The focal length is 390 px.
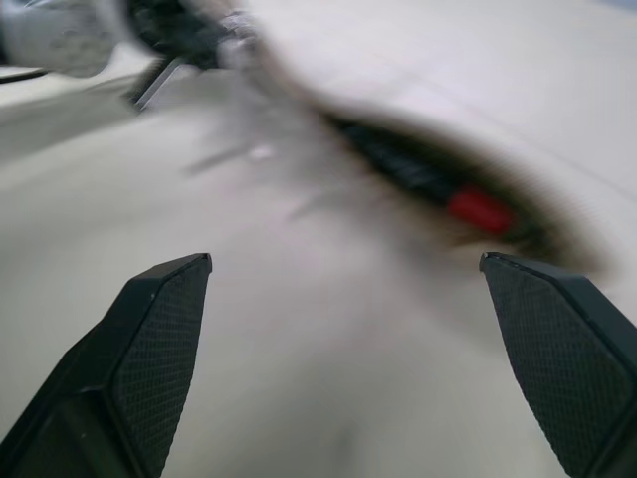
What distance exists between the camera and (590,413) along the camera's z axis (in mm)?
63

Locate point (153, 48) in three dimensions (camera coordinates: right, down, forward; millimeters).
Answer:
(-114, -136, 279)

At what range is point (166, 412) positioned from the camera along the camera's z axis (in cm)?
7.1

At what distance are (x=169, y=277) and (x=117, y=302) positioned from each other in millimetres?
11

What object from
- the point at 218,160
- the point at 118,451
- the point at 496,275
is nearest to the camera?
the point at 118,451

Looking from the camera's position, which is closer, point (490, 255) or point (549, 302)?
point (549, 302)

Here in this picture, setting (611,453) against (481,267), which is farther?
(481,267)

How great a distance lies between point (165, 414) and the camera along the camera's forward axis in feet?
0.231

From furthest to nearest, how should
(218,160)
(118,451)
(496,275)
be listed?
(218,160) → (496,275) → (118,451)

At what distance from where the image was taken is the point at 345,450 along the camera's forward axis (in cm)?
12.6

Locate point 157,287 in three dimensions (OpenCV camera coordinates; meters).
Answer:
(-0.028, 0.009, 0.072)

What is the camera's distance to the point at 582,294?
0.069 m

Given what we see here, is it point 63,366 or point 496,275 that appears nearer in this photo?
point 63,366

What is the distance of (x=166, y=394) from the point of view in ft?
0.232

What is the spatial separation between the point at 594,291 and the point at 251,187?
21.8 centimetres

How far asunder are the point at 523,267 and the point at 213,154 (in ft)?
0.774

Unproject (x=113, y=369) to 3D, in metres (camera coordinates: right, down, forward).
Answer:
(-0.029, 0.019, 0.056)

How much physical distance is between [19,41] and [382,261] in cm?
28.0

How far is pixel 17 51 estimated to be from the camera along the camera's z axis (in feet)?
0.869

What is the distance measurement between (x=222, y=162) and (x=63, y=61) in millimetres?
137

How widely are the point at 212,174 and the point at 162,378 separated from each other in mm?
215

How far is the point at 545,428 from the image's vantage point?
75 mm

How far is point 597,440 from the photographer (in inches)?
2.45
